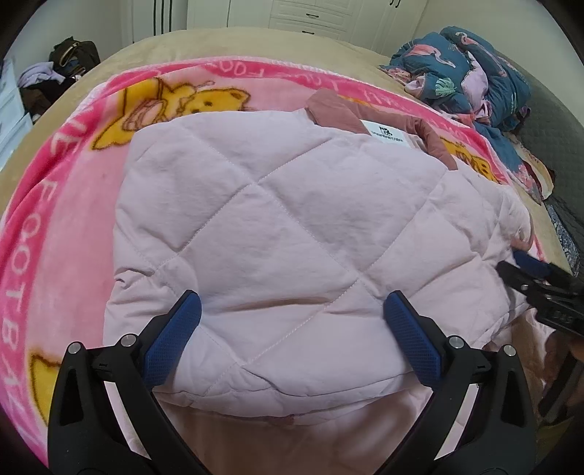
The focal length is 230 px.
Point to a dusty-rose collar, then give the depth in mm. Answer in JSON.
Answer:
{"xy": [339, 109], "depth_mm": 226}

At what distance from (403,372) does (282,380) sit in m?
0.057

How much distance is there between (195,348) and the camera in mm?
84

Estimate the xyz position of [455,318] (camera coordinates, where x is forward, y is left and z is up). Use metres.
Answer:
(0.095, -0.092, -0.048)

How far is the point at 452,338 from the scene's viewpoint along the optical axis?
6.2 centimetres

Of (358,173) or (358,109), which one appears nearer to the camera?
(358,173)

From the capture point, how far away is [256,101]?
0.938 ft

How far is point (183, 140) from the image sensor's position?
124mm

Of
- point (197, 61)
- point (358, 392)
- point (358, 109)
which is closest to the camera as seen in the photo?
point (358, 392)

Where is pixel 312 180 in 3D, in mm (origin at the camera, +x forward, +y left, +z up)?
(119, -11, 28)

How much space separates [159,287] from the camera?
96 millimetres

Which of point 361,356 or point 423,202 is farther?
point 423,202

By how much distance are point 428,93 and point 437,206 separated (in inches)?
26.69

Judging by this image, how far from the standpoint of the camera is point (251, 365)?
0.083 metres

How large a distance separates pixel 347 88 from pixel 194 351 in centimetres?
49.0

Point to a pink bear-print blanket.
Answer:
(47, 204)

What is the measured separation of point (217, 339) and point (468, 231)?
0.166 meters

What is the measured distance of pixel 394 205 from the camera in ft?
0.387

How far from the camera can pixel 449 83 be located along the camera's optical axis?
488 millimetres

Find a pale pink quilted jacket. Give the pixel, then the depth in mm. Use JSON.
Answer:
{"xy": [277, 227], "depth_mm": 108}
